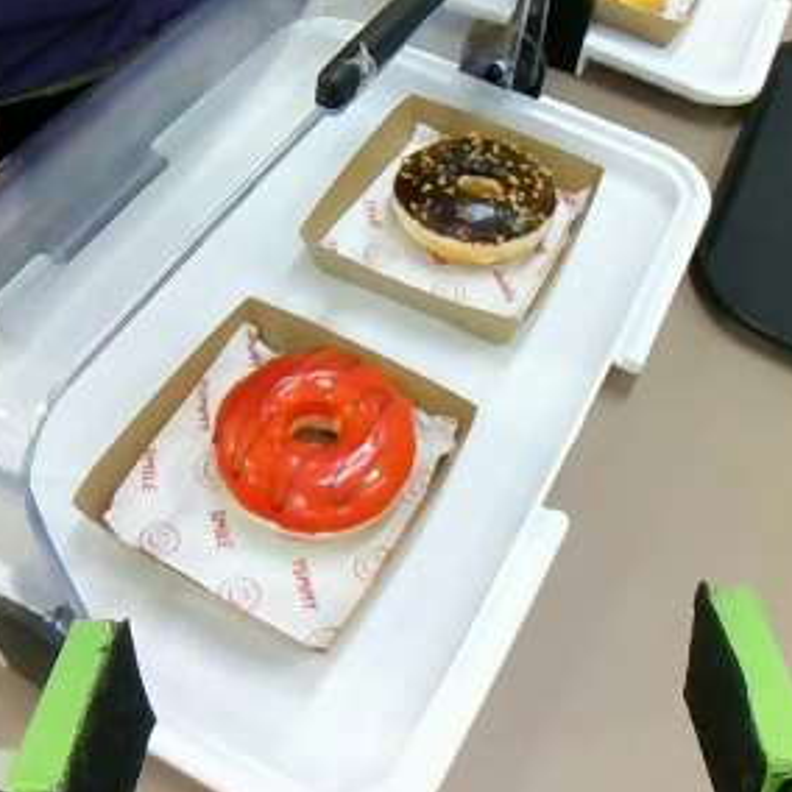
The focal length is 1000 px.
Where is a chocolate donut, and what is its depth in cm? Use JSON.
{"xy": [478, 199], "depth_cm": 56.5}
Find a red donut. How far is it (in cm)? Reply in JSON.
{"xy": [316, 436], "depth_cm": 46.4}
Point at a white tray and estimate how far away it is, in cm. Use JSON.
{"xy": [333, 743], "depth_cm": 39.7}
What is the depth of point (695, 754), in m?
0.404
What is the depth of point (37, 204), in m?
0.358
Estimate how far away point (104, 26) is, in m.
0.620
